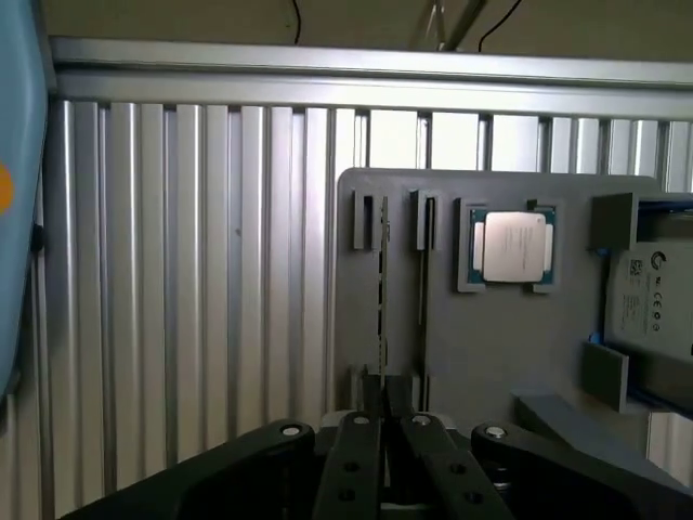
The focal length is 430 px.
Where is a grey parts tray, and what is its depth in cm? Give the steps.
Location: (494, 341)
Endpoints: (336, 296), (598, 310)
Span in the image = √((598 − 336)² + (310 − 296)²) = 262 px
Real span ≈ 17.1 cm
Depth = focal length × real span ÷ span in the image = 430 × 17.1 ÷ 262 = 28.1 cm
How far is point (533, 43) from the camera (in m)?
1.096
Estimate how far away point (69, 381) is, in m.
0.271
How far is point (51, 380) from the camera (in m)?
0.271
